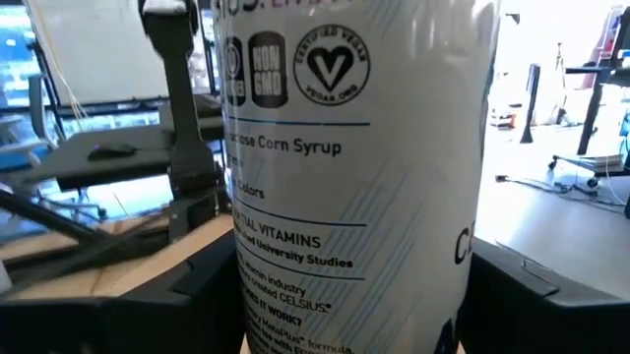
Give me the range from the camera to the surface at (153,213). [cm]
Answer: 68.5
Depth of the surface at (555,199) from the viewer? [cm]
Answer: 264.3
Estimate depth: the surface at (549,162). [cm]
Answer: 332.5
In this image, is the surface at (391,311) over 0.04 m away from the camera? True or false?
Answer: true
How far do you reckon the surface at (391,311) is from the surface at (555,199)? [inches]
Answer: 127.4
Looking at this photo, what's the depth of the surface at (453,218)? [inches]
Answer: 2.4
